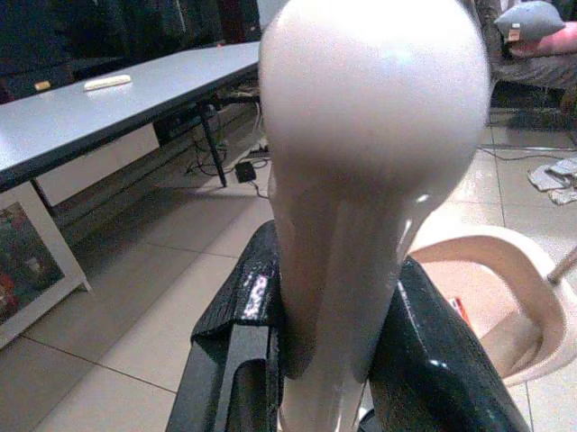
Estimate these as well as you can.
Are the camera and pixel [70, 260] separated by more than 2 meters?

no

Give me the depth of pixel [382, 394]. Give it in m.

approximately 0.063 meters

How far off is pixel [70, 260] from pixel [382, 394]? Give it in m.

approximately 1.350 meters

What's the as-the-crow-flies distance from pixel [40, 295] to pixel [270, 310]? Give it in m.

approximately 1.341 meters

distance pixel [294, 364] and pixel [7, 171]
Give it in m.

approximately 0.547 meters

